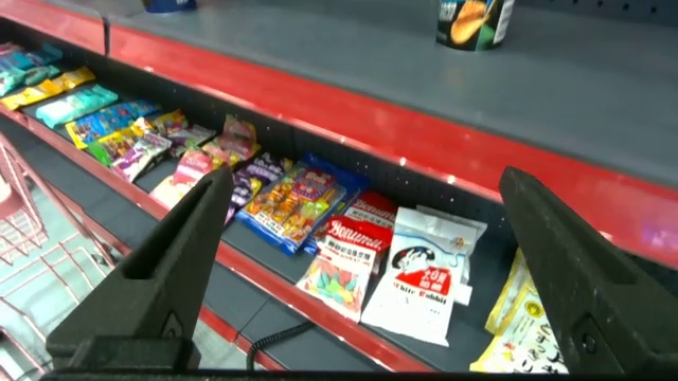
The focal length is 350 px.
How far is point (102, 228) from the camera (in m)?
1.26
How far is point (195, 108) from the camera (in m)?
1.01
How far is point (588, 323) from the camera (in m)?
0.08
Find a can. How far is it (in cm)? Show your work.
Pixel: (471, 19)
Endpoints: (438, 25), (506, 25)
Span in pixels = 506 - 438 = 68 px
Actual span ≈ 6.1 cm
Depth = focal length × actual span / span in pixels = 350 × 6.1 / 68 = 31.4 cm
